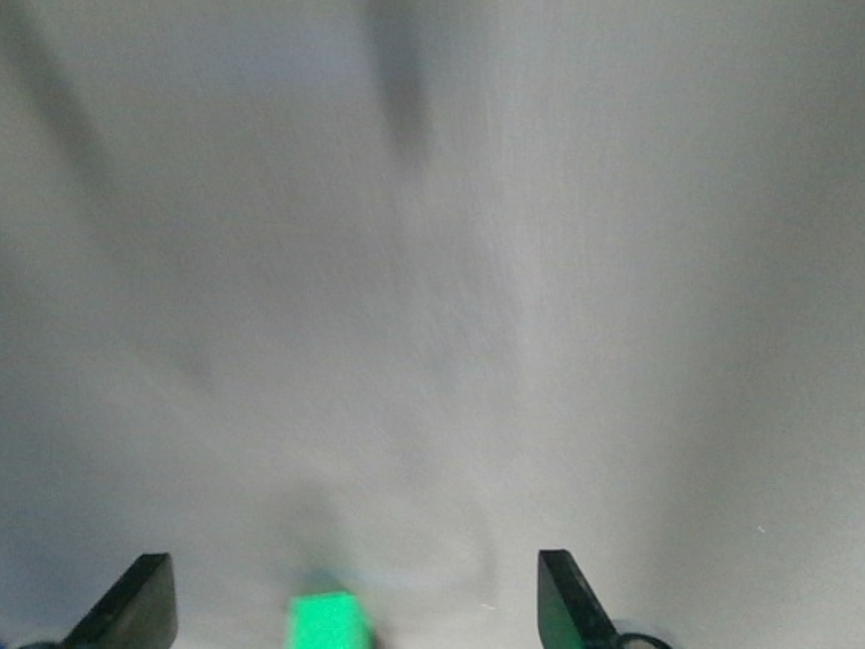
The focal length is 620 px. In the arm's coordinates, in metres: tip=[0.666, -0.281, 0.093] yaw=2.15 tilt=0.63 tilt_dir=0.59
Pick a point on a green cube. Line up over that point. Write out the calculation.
Green cube: at (330, 630)
Where the gripper would land: (365, 357)
Error right in the image ≈ -0.029 m
Error up in the image ≈ -0.184 m
Image right, in the arm's axes = (cos(yaw), sin(yaw)) = (cos(2.15), sin(2.15)) = (-0.547, 0.837)
Image up, in the arm's axes = (-sin(yaw), cos(yaw)) = (-0.837, -0.547)
Move = error right × image right + error up × image up = -0.029 × (-0.547, 0.837) + (-0.184) × (-0.837, -0.547) = (0.170, 0.076) m
Goal = tip + move = (0.666, -0.281) + (0.170, 0.076) = (0.836, -0.205) m
Length of the move = √(0.170² + 0.076²) = 0.186 m
Lined up before moving (within 0.02 m)? 0.186 ≥ 0.02, so no
